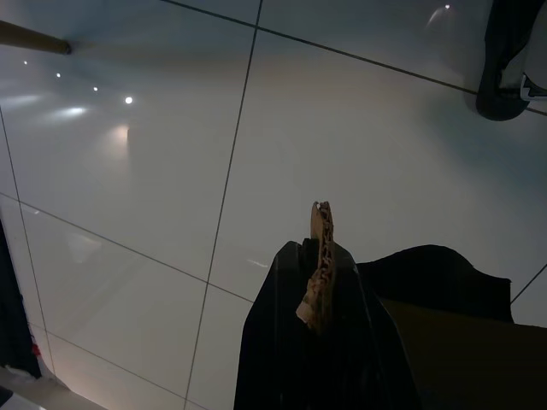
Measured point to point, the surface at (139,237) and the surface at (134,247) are 3.8 centimeters apart.
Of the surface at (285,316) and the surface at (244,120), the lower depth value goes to the surface at (285,316).
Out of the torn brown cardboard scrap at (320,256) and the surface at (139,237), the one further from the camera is the surface at (139,237).
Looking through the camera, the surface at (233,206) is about 72.0 centimeters away.
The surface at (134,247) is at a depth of 86.0 centimeters.
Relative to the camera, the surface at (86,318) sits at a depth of 103.2 centimeters.
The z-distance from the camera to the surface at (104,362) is 112.7 centimeters.
